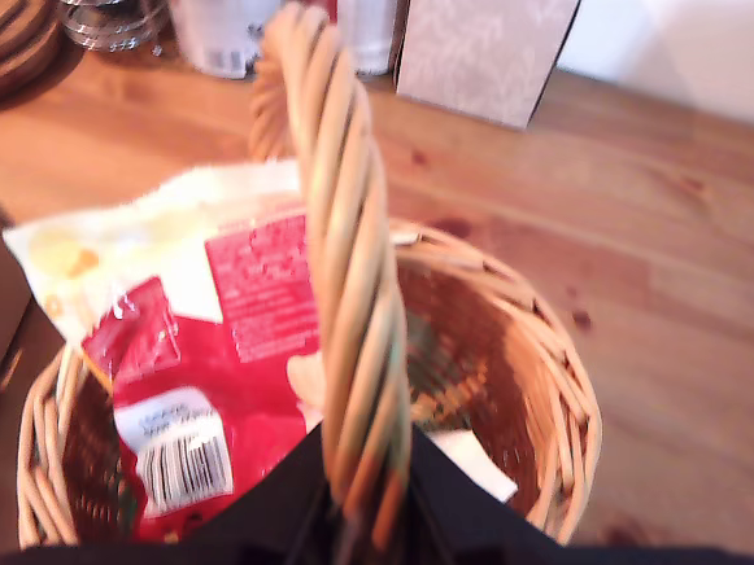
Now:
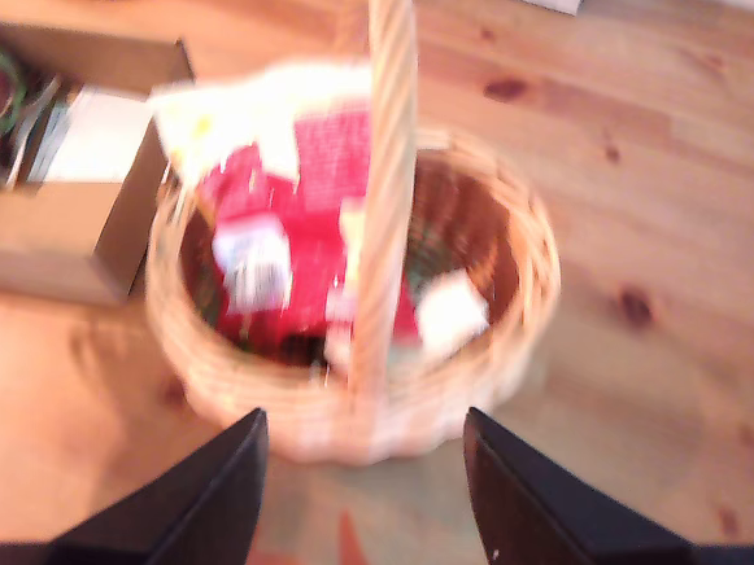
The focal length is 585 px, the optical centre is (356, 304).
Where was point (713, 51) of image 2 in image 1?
[690, 171]
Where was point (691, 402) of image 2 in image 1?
out of view
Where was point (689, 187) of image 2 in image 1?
[681, 363]
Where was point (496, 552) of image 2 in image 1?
on the gripper
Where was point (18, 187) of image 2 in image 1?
out of view
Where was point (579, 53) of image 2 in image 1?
[532, 181]
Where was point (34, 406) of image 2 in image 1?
out of view
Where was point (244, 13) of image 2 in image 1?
[115, 137]
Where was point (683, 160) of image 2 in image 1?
[669, 323]
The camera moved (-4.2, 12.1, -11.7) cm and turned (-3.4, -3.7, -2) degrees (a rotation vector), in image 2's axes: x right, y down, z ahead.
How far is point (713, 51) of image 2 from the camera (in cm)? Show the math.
Match in image 1: (690, 171)
Lens distortion: small
Corrected for the turn = (690, 171) rotated by (3.4, 3.7, 2) degrees = (753, 141)
Parallax in y = 141 - 51 = 90 px
Pixels from centre = 141 - 304 = -163 px
Depth = (focal length × move down - pixels from centre × move ahead) / parallax = (585 × 12.1 - (-163) × (-11.7)) / 90 = (7078.5 - 1907.1) / 90 = 5171.4 / 90 = 57.5 cm
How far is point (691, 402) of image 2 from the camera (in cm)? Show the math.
Match in image 1: out of view, so can't triangulate
Depth ≈ 40.0 cm
